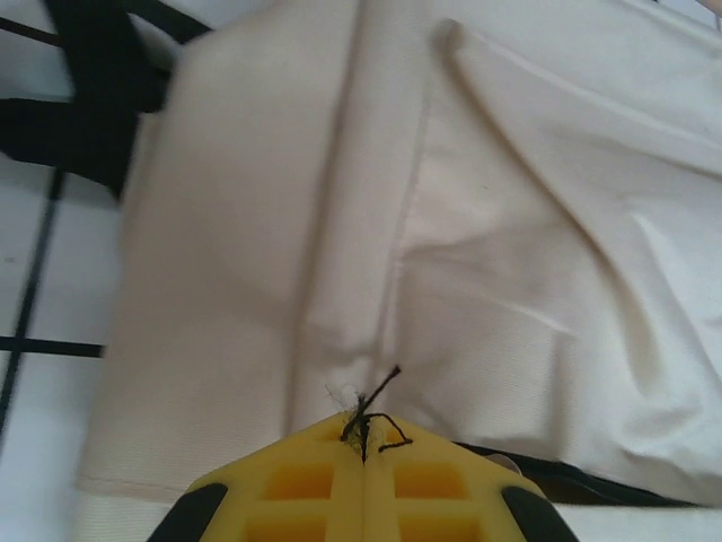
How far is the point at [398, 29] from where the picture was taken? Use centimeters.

14.8 cm.

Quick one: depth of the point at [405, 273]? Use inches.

5.7 in.

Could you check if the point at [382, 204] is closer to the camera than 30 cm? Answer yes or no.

Yes.

